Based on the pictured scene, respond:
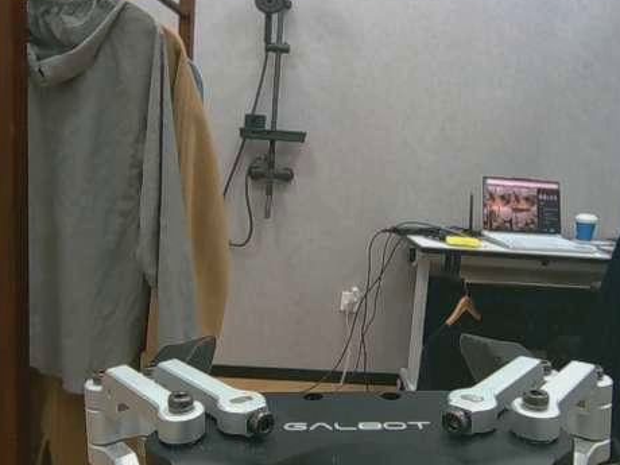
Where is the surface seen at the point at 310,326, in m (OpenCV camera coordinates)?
(0.003, 0.434, 2.457)

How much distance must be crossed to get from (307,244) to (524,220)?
0.93 meters

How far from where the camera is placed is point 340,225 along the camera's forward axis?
2399 mm

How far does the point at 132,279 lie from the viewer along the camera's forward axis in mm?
885

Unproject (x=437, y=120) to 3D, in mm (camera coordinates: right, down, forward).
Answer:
(567, -499, 2348)

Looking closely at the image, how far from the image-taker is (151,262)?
817mm

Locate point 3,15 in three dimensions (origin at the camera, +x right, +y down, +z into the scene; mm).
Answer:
(-459, -326, 784)

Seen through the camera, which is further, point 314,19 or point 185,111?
point 314,19

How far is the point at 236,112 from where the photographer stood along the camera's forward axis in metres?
2.32

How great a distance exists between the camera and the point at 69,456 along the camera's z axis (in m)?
0.95

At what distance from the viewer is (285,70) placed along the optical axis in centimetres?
230.0

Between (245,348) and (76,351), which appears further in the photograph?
(245,348)

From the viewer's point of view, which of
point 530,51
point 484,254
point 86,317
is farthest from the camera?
point 530,51

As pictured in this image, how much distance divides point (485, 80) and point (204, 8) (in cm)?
126.2

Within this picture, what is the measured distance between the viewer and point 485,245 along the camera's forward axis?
6.415 feet

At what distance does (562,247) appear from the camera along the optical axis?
2.03 metres

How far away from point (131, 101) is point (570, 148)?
6.999ft

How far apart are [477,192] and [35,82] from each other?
1964 mm

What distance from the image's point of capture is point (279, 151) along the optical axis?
2.35 meters

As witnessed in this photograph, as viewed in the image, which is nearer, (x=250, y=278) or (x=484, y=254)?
(x=484, y=254)

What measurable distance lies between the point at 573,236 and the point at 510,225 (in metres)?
0.46

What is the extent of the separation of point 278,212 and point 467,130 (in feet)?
3.02

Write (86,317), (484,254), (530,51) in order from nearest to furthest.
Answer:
(86,317), (484,254), (530,51)
